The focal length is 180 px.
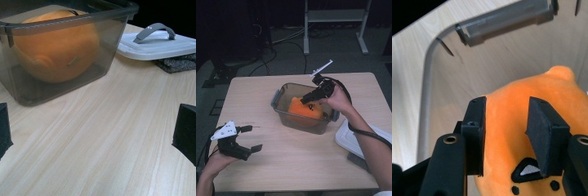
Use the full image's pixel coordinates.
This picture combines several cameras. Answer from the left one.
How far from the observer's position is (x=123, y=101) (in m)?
0.309

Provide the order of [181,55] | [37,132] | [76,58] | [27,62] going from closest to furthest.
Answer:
[27,62] → [37,132] → [76,58] → [181,55]

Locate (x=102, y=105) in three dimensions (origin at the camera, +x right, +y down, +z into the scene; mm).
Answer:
(6, 11, 293)

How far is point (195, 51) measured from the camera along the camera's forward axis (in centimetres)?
43.4

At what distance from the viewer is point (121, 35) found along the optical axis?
1.013ft

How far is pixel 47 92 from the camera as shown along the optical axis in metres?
0.266

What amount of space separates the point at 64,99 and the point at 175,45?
1.009 ft

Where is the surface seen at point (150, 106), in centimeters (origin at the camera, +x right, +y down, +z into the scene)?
(8.7, 1.4, 31.2)

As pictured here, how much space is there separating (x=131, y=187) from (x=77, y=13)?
0.325m

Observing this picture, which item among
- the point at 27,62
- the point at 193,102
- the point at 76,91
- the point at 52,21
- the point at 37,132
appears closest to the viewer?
the point at 52,21

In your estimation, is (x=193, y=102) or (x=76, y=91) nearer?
(x=76, y=91)

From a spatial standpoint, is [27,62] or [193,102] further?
[193,102]

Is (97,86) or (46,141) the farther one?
(97,86)

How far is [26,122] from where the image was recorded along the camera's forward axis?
0.785 ft

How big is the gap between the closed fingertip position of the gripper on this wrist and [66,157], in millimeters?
122

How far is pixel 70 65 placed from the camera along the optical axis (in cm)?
26.3

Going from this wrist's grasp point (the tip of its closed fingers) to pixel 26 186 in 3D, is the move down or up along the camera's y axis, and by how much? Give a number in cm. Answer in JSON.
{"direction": "down", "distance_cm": 8.6}

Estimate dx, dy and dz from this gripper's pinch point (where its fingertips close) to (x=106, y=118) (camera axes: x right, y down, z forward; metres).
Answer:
(0.017, 0.023, 0.159)

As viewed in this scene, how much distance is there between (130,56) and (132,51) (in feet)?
0.037

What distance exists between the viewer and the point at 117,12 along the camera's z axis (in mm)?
254

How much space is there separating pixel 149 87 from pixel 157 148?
0.136m

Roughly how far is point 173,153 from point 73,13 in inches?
12.12

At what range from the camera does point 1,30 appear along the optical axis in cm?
16.4

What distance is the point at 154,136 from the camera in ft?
0.865

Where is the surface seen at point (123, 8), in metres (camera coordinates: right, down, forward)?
(0.035, -0.130, 0.264)

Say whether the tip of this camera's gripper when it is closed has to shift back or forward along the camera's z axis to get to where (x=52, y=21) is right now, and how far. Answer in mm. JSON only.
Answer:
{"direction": "forward", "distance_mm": 75}

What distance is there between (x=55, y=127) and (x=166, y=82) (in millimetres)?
247
